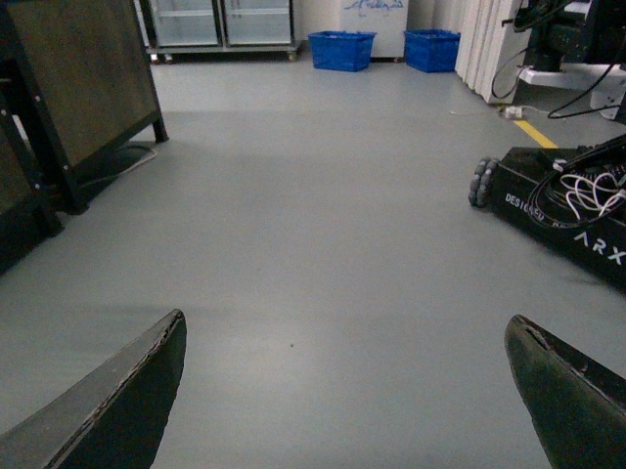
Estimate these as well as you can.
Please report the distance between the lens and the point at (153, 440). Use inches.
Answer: Roughly 3.3 in from the viewpoint.
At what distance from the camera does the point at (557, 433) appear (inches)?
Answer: 3.1 in from the camera.
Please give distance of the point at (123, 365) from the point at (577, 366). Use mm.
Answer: I'd say 89 mm.
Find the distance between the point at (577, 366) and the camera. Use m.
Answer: Somewhere near 0.077 m.
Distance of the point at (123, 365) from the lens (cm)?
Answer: 7.5 cm.
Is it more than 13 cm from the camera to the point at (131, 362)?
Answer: No.
